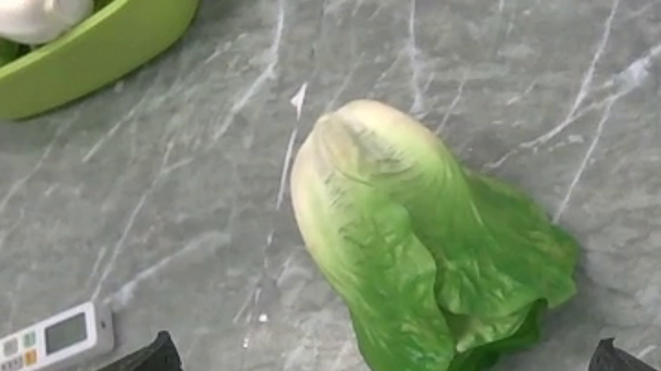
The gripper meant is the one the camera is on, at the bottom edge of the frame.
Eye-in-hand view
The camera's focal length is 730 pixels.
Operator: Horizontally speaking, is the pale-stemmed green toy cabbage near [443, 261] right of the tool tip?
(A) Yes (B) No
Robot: (A) Yes
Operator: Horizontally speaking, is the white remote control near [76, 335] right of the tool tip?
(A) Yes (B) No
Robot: (B) No
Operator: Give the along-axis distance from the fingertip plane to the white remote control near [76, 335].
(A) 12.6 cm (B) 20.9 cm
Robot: (B) 20.9 cm
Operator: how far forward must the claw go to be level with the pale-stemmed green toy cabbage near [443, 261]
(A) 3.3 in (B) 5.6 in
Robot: (B) 5.6 in
